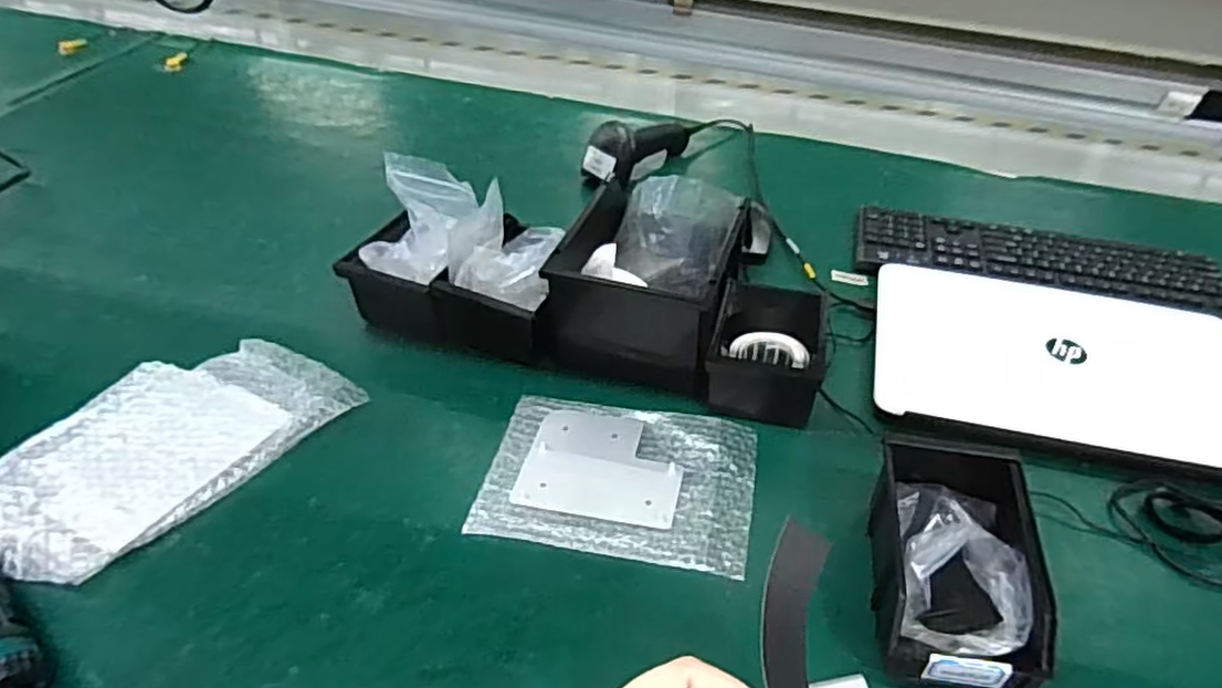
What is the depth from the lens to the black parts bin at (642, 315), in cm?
70.9
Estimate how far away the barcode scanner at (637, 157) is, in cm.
100.2
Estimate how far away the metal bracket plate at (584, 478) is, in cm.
62.9
